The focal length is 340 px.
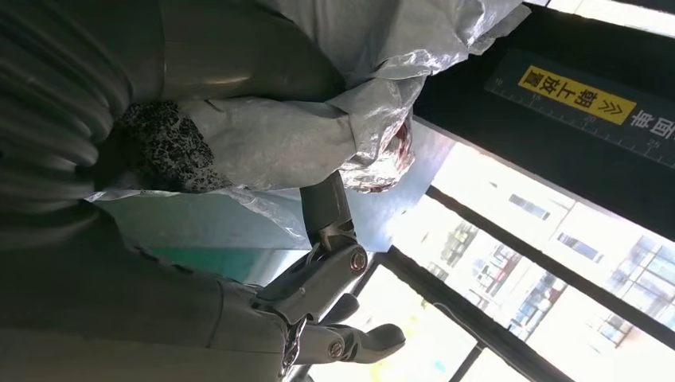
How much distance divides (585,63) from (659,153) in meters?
0.095

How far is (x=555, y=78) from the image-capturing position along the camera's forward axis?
1.006 ft

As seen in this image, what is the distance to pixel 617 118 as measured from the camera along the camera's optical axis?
11.08 inches

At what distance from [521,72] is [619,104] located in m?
0.082

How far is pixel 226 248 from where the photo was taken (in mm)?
384

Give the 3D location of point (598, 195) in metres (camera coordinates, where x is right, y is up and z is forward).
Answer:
(0.216, 0.000, 0.282)

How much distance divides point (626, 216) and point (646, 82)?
10.9 cm

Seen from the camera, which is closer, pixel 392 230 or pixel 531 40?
pixel 531 40

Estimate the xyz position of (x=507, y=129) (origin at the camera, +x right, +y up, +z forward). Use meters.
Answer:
(0.160, 0.063, 0.322)

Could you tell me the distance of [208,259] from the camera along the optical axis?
36.9 cm

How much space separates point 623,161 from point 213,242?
1.251ft

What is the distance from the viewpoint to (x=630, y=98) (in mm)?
278

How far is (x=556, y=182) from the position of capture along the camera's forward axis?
0.298 m

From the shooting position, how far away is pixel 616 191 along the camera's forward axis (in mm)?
276

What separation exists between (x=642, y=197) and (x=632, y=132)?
2.11 inches

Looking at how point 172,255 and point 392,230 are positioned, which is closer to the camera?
point 172,255

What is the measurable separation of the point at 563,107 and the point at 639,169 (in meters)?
0.076

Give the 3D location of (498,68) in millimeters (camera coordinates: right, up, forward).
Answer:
(156, 124, 331)

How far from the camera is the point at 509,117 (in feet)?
1.057

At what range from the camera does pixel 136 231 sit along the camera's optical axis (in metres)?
0.288
